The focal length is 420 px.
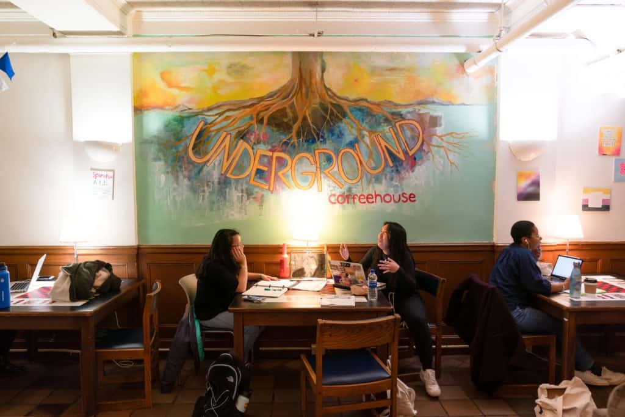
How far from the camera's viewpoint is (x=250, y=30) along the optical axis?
12.8ft

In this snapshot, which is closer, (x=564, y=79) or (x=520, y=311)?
(x=520, y=311)

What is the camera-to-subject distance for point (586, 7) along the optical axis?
11.5 feet

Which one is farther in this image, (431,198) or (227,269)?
(431,198)

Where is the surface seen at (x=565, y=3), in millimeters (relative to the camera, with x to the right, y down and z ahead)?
(1641, -1330, 2729)

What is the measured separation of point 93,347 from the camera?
116 inches

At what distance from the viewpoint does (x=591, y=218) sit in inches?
164

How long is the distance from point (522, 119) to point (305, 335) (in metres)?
2.91

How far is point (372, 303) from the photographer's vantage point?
9.98 feet

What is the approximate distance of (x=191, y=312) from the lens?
3.36 metres

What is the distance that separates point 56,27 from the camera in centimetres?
363

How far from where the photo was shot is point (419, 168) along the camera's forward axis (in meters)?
4.07

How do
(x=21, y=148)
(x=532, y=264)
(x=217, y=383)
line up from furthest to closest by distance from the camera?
(x=21, y=148) → (x=532, y=264) → (x=217, y=383)

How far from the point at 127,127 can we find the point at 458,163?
3.17 meters

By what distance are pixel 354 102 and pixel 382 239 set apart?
134cm

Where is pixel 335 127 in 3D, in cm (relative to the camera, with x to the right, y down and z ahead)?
(22, -77, 402)

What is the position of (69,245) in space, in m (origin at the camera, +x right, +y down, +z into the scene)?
(-2.32, 0.35, 4.00)

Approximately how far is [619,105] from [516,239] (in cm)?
194

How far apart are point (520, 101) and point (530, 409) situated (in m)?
2.67

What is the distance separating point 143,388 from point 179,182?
1824 millimetres

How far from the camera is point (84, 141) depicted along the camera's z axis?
12.8 feet

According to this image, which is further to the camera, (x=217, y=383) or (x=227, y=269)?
(x=227, y=269)

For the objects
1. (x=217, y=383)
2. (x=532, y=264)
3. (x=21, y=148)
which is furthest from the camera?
(x=21, y=148)
